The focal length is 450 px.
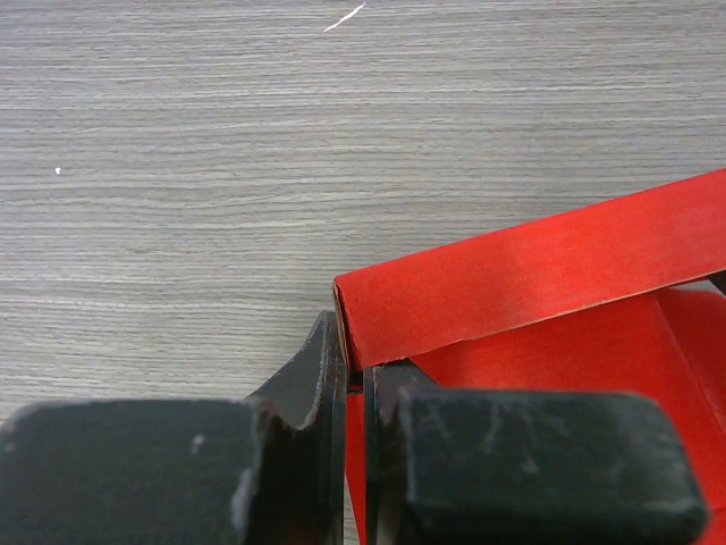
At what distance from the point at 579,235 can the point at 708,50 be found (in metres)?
0.172

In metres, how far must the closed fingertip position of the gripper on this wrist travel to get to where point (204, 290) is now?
0.078

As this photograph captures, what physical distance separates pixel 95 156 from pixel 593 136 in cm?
23.1

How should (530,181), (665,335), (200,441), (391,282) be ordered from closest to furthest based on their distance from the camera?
1. (200,441)
2. (391,282)
3. (665,335)
4. (530,181)

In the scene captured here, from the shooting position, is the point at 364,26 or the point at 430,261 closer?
the point at 430,261

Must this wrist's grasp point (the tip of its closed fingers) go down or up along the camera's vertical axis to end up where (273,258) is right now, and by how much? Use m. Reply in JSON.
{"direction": "up", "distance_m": 0.025}

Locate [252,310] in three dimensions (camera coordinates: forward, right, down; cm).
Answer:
(18.7, -4.7, 1.5)

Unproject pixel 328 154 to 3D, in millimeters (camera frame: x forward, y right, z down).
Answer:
(203, -16, -55)

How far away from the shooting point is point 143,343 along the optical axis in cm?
18.6

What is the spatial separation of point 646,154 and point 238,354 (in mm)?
195

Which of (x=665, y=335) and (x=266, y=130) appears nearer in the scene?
(x=665, y=335)

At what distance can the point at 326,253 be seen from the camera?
0.627 feet

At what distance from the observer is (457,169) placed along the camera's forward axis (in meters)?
0.197

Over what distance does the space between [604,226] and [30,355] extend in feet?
0.727

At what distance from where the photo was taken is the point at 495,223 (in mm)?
189

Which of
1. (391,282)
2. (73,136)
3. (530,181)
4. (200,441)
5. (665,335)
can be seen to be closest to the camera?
(200,441)

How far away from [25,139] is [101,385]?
0.427ft

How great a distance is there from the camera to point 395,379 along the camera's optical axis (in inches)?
3.62

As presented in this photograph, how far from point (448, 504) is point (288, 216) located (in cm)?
17.6

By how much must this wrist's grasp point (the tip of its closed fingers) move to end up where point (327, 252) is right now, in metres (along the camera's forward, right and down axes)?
(0.042, -0.012, -0.028)

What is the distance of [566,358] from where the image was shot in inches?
6.46

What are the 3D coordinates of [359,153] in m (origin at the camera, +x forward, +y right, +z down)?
(0.202, -0.002, -0.055)

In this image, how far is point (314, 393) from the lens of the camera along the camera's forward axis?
8.4 centimetres

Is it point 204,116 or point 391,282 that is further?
point 204,116

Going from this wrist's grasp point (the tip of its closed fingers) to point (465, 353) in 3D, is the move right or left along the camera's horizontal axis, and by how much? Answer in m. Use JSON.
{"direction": "right", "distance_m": 0.042}

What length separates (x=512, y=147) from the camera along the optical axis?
198mm

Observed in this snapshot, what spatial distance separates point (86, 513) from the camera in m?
0.029
